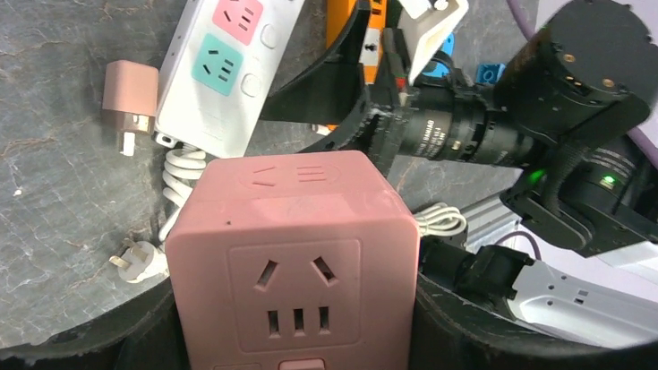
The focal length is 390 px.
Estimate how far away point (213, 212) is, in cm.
9.4
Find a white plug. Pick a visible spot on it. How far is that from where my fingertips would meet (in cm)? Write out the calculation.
Where the fingertips would meet: pixel (298, 261), depth ~ 14.9 cm
White plug: pixel (142, 264), depth ~ 31.6 cm
Ahead = object depth - fingertip depth = 31.6 - 14.9 = 16.7 cm
Right of the fingertips ~ -13.0 cm
Down from the fingertips ~ 2.4 cm
Total distance = sqrt(ahead**2 + right**2 + down**2) = sqrt(16.7**2 + (-13.0)**2 + 2.4**2) = 21.3 cm
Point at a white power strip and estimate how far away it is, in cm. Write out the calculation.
Location: (232, 34)
Opposite edges: (170, 46), (269, 85)
Span in pixels = sqrt((269 - 170)**2 + (85 - 46)**2) = 106 px
Actual span ~ 8.0 cm
Distance = focal length * actual span / span in pixels = 390 * 8.0 / 106 = 29.4 cm
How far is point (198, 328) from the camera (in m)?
0.094
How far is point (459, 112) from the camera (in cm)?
25.0
